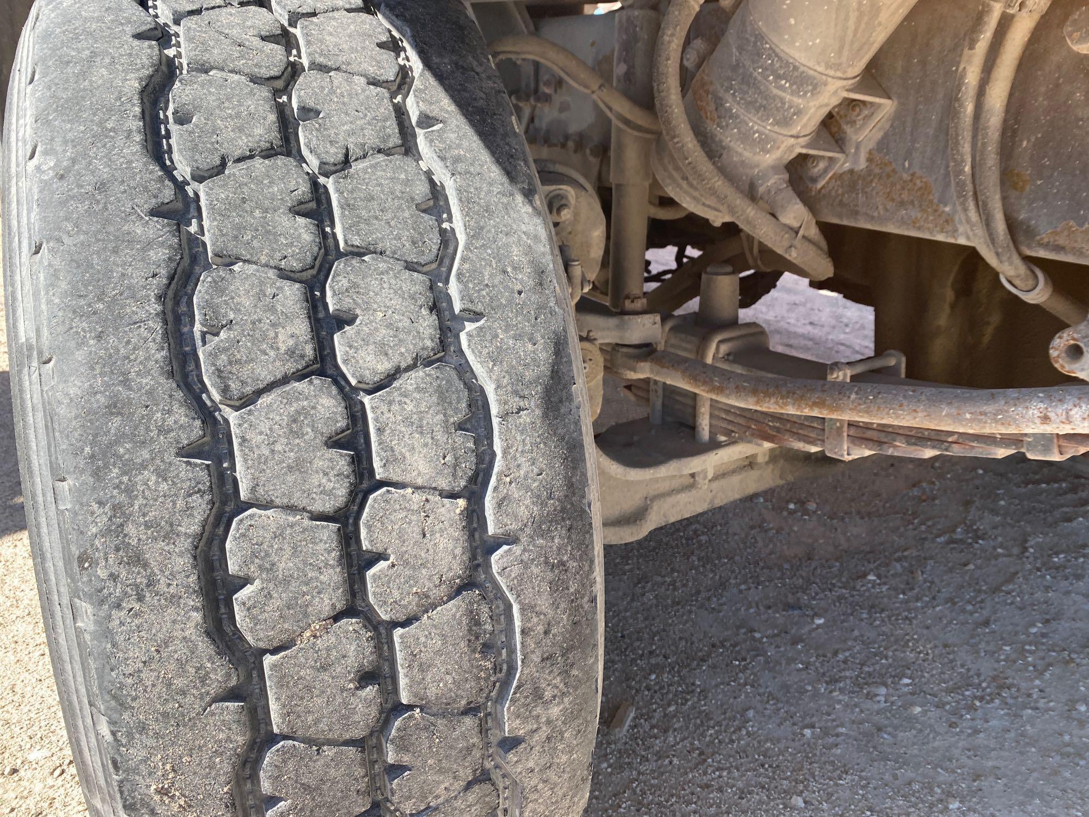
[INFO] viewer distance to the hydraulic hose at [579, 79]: 1.245m
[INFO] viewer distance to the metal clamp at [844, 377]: 1.252m
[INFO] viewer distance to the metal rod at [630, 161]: 1.306m
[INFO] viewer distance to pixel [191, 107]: 0.949m
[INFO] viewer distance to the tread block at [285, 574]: 0.907m
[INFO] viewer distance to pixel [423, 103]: 1.005m
